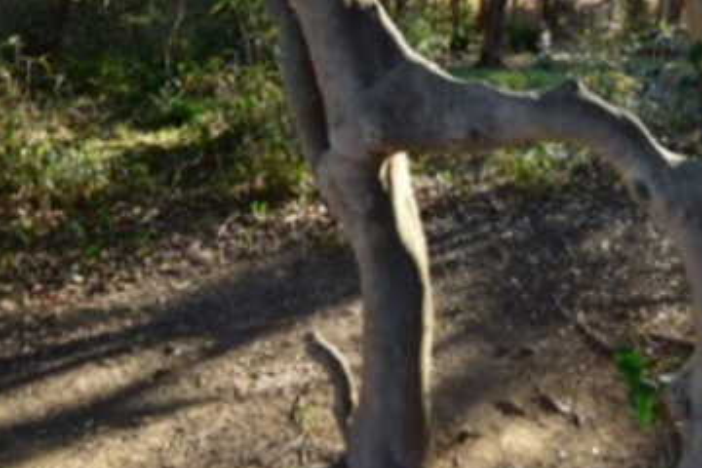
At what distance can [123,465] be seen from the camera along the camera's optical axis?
3.63 m

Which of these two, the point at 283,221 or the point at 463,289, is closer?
the point at 463,289

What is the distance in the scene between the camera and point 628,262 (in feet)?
15.9

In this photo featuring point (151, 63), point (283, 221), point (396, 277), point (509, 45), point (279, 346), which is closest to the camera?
point (396, 277)

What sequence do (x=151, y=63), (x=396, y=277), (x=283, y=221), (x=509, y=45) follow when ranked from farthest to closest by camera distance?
(x=509, y=45), (x=151, y=63), (x=283, y=221), (x=396, y=277)

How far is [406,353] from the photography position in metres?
2.67

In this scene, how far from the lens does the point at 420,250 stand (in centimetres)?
269

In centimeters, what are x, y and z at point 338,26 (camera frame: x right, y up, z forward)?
(-3, 51, 232)

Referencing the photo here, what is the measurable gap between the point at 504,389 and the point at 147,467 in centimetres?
135

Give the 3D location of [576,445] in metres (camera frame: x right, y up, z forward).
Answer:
(0.78, -0.72, 3.32)

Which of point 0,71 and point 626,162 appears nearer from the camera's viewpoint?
point 626,162

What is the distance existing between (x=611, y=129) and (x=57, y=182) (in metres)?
4.47

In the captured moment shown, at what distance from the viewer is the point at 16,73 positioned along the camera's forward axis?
7.97m

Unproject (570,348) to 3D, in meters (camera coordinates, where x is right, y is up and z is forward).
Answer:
(0.93, -0.48, 4.05)

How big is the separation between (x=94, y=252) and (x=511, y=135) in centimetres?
371

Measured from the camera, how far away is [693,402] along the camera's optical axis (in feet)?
7.69

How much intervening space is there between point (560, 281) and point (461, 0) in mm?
12343

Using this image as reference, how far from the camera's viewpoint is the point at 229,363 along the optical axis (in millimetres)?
4292

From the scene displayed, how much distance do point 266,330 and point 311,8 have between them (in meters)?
2.46

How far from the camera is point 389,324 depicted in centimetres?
266

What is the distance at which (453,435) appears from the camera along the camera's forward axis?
3.41 meters

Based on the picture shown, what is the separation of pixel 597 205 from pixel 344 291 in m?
1.73

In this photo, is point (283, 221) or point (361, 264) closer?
point (361, 264)
